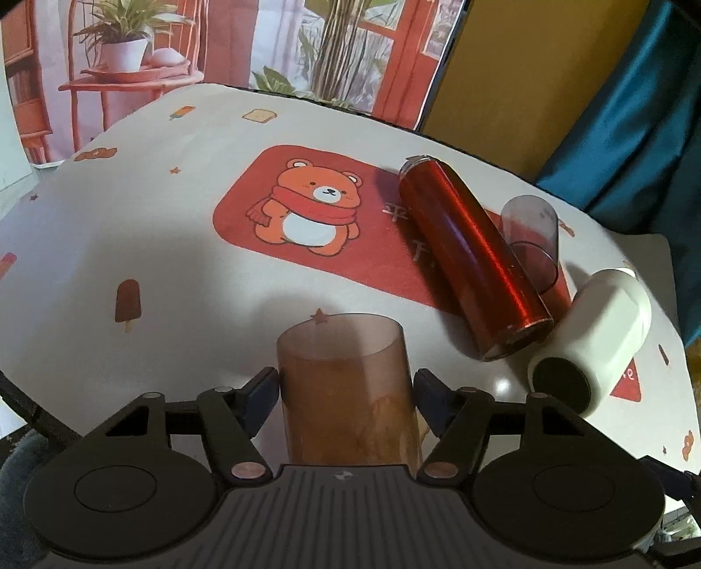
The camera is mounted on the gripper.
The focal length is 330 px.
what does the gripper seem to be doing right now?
gripping a see-through cup
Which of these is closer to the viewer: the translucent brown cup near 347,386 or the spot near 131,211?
the translucent brown cup
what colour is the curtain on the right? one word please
blue
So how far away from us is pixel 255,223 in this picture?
10.1 inches
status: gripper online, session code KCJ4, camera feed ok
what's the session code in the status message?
the session code is KCJ4.
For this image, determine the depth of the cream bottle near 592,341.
6.9 inches
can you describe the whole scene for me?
a black gripper is holding a translucent brown cup over a white table covering printed with a cartoon bear and little treats. a shiny red bottle, a cream bottle and another see-through cup sit on the right side. behind the table there's a picture of a potted plant on a chair, plus a blue curtain.
